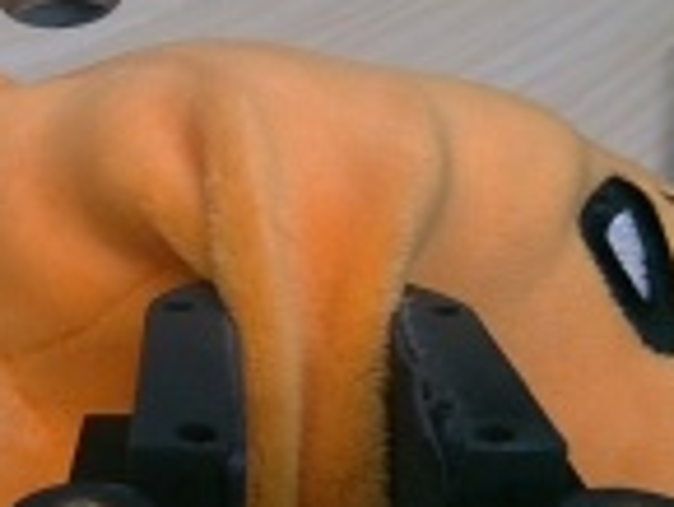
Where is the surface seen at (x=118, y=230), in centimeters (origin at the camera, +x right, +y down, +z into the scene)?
(-2.4, -0.3, 11.0)

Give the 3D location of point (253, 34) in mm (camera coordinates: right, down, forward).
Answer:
(-33, -83, 392)

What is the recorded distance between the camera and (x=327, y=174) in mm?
102

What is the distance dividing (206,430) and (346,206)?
3.2cm

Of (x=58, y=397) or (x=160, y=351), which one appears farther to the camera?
(x=58, y=397)

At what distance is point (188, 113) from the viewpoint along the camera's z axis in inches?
4.17

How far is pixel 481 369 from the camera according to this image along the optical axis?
8.8 centimetres

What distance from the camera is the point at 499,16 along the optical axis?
1.365 ft

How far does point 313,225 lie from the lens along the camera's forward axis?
0.100 m

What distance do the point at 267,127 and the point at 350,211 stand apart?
0.039 ft

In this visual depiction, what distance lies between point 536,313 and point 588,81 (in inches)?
11.15

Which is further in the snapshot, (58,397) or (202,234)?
(58,397)

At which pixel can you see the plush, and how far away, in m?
(327,197), 0.101 m

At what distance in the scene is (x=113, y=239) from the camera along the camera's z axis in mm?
111

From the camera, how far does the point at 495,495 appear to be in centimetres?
7.6

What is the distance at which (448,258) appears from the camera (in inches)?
4.50
